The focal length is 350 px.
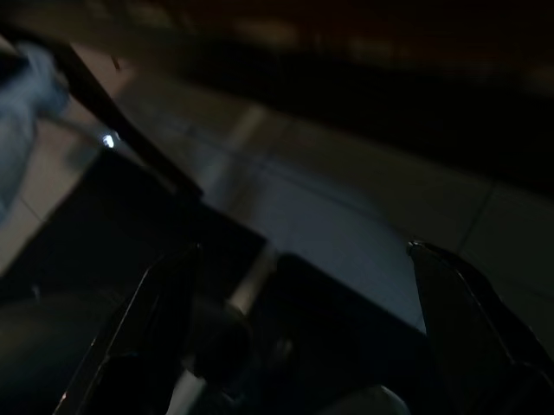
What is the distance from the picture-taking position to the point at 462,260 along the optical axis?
93mm

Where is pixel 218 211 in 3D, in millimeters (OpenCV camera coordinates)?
(-165, 24, 995)

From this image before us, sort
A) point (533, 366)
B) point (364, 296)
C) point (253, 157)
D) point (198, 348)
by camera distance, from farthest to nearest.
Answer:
point (253, 157)
point (364, 296)
point (198, 348)
point (533, 366)

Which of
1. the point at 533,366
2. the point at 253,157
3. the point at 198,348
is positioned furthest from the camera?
the point at 253,157

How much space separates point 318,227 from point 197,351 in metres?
0.493

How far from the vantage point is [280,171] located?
98.2 cm

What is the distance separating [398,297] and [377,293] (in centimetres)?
4.3

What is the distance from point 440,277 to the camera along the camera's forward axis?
92mm

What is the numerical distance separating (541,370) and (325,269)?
768mm

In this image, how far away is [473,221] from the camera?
76.2 cm

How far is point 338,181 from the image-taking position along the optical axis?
0.908 meters

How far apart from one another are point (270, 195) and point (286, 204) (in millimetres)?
56

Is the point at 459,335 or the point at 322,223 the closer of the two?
the point at 459,335

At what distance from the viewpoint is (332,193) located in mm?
898

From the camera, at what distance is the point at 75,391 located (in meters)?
0.063

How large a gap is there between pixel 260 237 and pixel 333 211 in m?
0.198

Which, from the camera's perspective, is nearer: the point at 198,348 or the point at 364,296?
the point at 198,348

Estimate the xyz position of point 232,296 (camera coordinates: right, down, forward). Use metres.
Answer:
(-0.109, 0.229, 0.863)

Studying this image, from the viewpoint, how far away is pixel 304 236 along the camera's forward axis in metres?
0.872

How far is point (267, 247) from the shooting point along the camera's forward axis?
2.923 ft

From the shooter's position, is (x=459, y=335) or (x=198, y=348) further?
(x=198, y=348)

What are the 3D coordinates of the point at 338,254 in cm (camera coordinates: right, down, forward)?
(14.4, 12.1, 82.5)

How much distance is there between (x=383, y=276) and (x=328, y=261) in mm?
127
